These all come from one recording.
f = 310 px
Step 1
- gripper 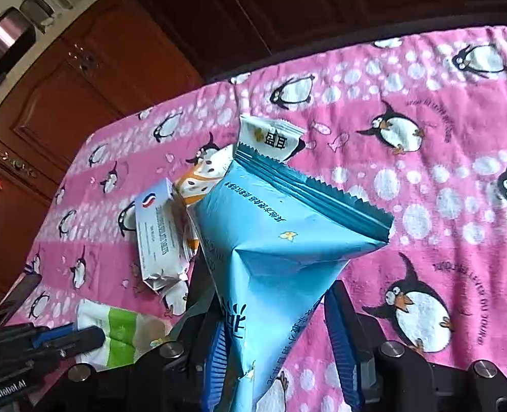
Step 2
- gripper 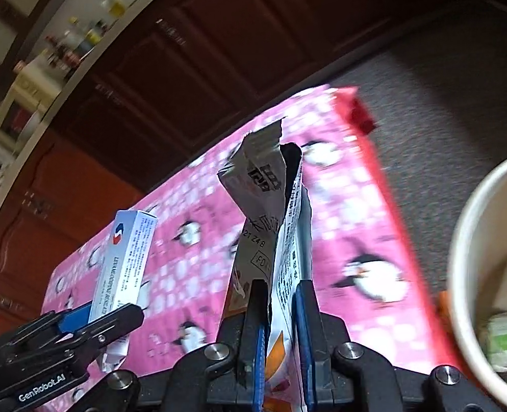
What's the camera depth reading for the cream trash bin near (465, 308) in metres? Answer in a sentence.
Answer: Along the camera's viewing axis, the cream trash bin near (465, 308) is 0.214 m out.
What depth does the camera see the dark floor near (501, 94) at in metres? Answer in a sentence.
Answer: From the viewpoint of this photo, the dark floor near (501, 94) is 0.707 m away.
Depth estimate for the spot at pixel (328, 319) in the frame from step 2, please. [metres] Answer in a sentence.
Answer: Along the camera's viewing axis, the spot at pixel (328, 319) in the frame from step 2 is 0.095 m out.
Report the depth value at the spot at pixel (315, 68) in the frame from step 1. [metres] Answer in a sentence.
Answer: The distance from the camera to the spot at pixel (315, 68) in the frame from step 1 comes out to 0.310 m.
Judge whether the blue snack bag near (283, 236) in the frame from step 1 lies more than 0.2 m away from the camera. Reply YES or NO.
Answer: NO.
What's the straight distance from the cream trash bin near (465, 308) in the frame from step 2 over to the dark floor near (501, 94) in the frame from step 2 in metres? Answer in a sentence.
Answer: The dark floor near (501, 94) in the frame from step 2 lies at a distance from the cream trash bin near (465, 308) in the frame from step 2 of about 0.881 m.
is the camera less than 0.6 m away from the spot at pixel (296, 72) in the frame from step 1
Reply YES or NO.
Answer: YES.
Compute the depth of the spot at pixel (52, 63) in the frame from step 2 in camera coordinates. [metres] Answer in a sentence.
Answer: The camera is separated from the spot at pixel (52, 63) in the frame from step 2 by 1.308 m.
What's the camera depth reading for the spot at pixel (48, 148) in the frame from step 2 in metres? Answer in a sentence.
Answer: The distance from the camera to the spot at pixel (48, 148) in the frame from step 2 comes out to 1.252 m.
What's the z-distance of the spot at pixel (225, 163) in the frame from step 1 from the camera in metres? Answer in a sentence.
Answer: The estimated depth of the spot at pixel (225, 163) in the frame from step 1 from the camera is 0.279 m.
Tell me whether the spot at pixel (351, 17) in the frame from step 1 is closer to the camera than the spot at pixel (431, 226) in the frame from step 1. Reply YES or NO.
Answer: NO.
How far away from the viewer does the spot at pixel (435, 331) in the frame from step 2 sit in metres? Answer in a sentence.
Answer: The camera sees the spot at pixel (435, 331) in the frame from step 2 at a depth of 0.159 m.
